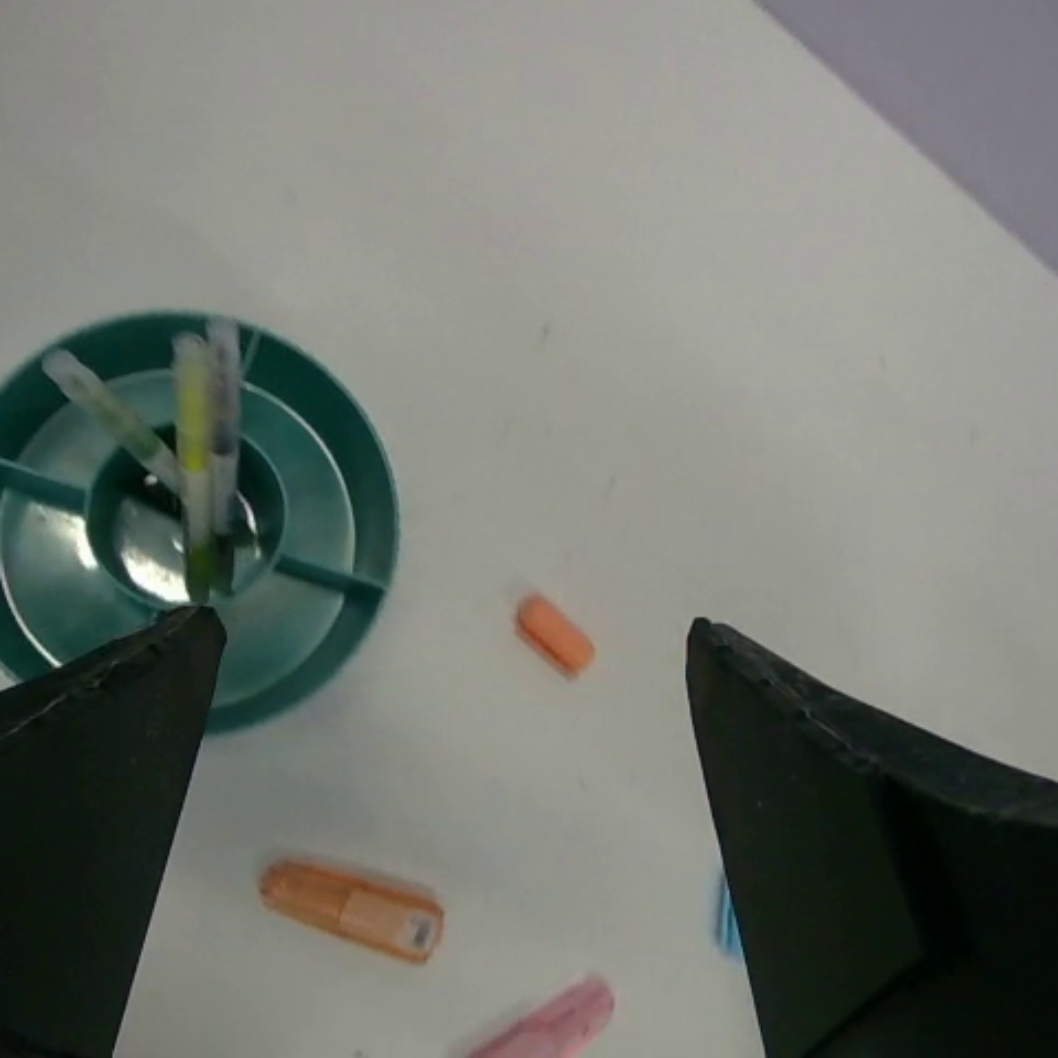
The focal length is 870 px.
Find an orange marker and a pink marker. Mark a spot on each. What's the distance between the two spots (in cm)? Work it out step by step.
Orange marker: at (386, 915), depth ~ 38.7 cm
Pink marker: at (574, 1019), depth ~ 41.5 cm
Gap across the image ~ 10.8 cm
Depth gap = 41.5 - 38.7 = 2.8 cm
Total distance = sqrt(gap across the image**2 + depth gap**2) = sqrt(10.8**2 + 2.8**2) = 11.2 cm
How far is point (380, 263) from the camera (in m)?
0.426
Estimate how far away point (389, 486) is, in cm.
32.1
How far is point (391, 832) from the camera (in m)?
0.403
